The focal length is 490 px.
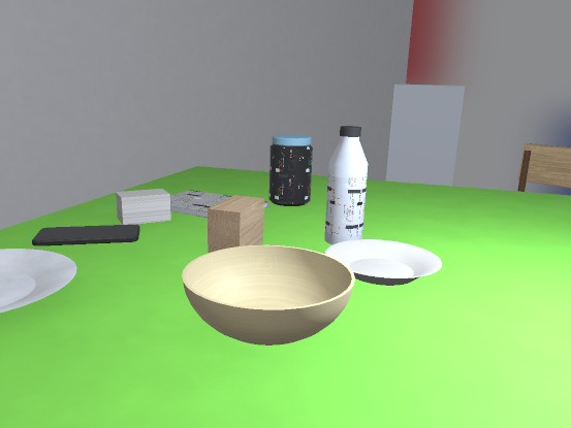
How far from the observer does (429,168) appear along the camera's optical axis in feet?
8.797

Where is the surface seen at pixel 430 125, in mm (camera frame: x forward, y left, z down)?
(2628, -770, -472)

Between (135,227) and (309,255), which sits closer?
(309,255)

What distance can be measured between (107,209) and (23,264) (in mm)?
307

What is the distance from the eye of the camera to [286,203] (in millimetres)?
940

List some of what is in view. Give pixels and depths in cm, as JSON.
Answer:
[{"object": "block", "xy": [143, 206], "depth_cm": 79.7}, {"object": "phone", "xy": [87, 235], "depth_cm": 70.3}, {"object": "jar", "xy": [290, 170], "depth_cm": 92.3}]

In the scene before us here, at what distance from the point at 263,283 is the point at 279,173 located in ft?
1.422

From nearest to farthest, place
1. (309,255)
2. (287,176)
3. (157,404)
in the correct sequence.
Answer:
(157,404)
(309,255)
(287,176)

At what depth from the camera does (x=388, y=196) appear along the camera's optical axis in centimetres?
106.2

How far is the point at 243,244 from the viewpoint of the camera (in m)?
0.648

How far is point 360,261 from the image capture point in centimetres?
64.6

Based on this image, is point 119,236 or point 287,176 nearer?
point 119,236

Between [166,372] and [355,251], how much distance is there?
0.344 meters

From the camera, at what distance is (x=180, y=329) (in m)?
0.459

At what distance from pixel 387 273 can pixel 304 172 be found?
1.222ft

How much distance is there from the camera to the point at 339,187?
699mm

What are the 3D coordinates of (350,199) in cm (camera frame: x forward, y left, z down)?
(70.0, -9.3, -2.1)

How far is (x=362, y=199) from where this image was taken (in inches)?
27.99
